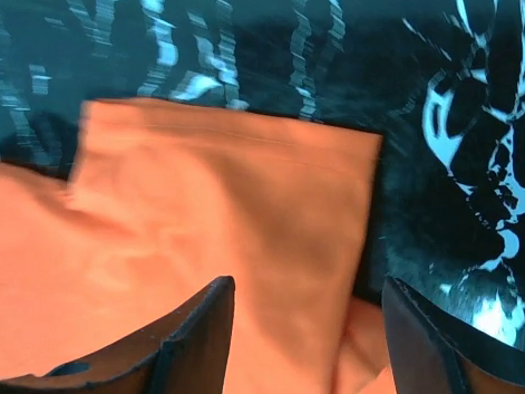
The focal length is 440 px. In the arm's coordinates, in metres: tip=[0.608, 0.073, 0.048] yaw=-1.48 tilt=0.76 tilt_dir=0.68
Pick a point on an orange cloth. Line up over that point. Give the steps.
Orange cloth: pixel (182, 195)
Going straight down, the gripper lands at: (331, 268)
Offset right in the picture ~ -0.069 m
Offset up in the picture ~ 0.023 m
Picture right, in the arm's axes = (cos(yaw), sin(yaw)) = (cos(-1.48), sin(-1.48)) = (0.091, -0.996)
Picture up, in the arm's axes = (-sin(yaw), cos(yaw)) = (0.996, 0.091)
Move = offset right * picture right + offset up * picture up = -0.069 * (0.091, -0.996) + 0.023 * (0.996, 0.091) = (0.017, 0.071) m
Goal = tip + move = (0.608, 0.073) + (0.017, 0.071) = (0.625, 0.144) m
Length of the move = sqrt(0.017**2 + 0.071**2) = 0.073 m
Lined up before moving (within 0.02 m)? 0.073 >= 0.02, so no
